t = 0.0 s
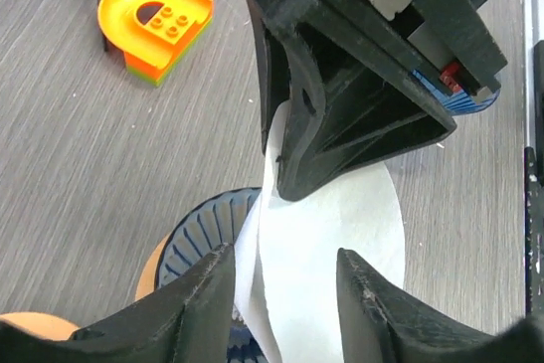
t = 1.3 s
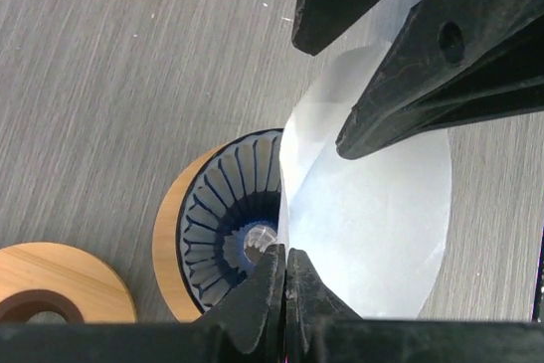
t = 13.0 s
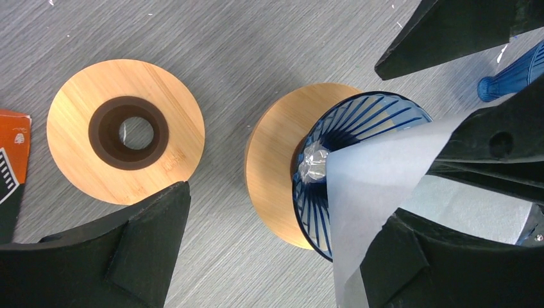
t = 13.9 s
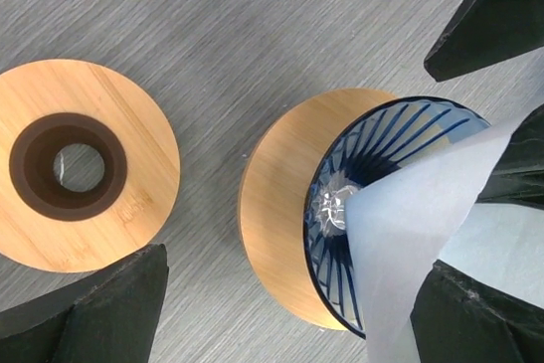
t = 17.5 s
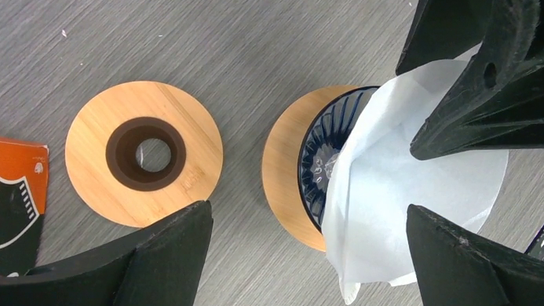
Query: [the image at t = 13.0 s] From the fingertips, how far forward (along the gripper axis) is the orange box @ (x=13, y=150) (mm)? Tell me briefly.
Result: Approximately 56 mm.
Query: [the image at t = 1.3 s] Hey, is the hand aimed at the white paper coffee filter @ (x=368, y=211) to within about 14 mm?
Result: nope
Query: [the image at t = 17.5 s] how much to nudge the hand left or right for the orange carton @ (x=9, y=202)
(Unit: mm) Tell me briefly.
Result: My estimate is 210 mm to the left.
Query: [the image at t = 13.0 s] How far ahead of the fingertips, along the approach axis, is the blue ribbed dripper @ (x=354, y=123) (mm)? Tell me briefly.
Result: Roughly 39 mm ahead of the tips.
